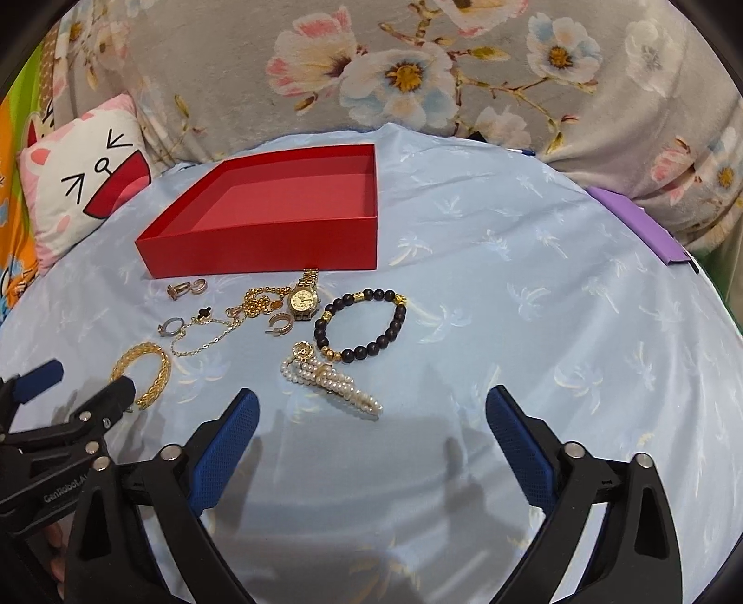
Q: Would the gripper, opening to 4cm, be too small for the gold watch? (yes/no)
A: no
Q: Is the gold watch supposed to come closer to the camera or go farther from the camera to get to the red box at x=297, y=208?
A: farther
